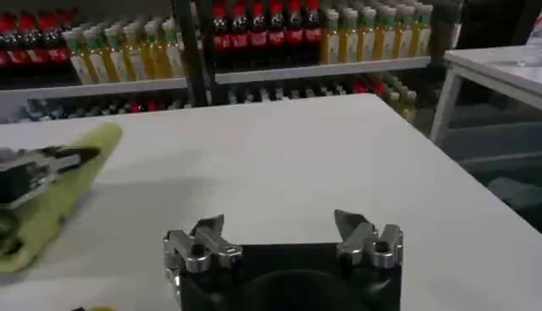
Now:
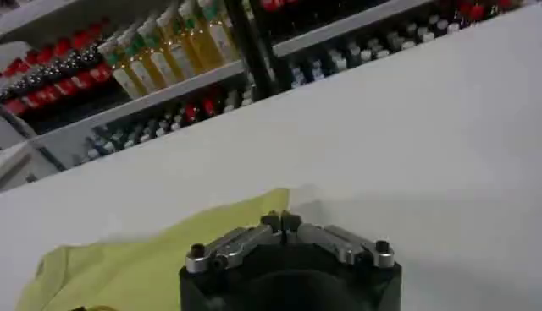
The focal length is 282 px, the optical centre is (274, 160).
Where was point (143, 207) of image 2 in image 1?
hidden
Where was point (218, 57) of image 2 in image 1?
[169, 71]
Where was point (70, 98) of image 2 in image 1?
[21, 67]
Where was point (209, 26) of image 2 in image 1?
[167, 45]
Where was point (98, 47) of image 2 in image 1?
[63, 33]
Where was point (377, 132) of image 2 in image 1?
[238, 139]
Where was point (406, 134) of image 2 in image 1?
[250, 143]
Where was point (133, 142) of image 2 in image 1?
hidden
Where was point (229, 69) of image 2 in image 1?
[175, 82]
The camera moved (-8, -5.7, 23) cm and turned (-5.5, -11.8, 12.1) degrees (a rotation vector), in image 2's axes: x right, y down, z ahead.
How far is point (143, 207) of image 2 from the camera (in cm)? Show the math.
Same point in image 1: hidden, so can't triangulate
Estimated depth ≈ 33.3 cm
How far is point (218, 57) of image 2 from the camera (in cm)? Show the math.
Same point in image 1: (169, 71)
Lens distortion: small
Corrected for the turn = (169, 71) rotated by (5.5, 11.8, -12.1) degrees = (210, 64)
Shift in x = 210 - 218 = -8 px, too small to triangulate
Estimated depth ≈ 91.0 cm
